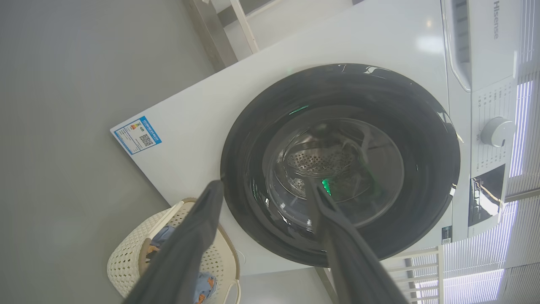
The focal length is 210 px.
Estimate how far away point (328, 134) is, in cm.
44.4
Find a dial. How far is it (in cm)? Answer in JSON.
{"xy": [499, 129], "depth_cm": 37.4}
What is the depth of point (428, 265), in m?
1.651
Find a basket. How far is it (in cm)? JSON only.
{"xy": [126, 265], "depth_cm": 38.1}
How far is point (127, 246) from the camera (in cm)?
41.7
